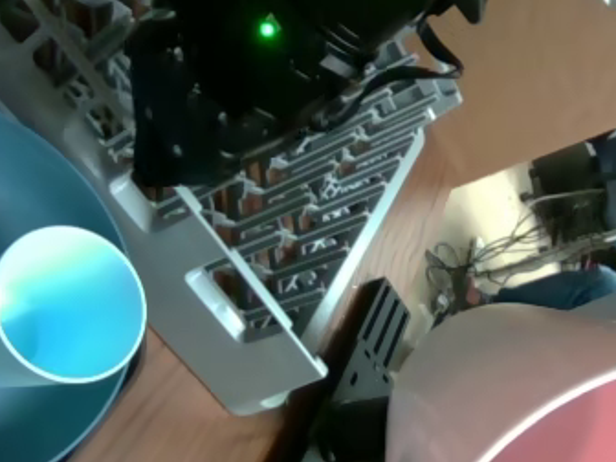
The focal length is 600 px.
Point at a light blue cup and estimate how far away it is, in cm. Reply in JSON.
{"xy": [43, 321], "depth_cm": 33.0}
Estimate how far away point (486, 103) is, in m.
0.87
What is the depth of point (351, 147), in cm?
66.4
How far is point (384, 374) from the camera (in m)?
0.61
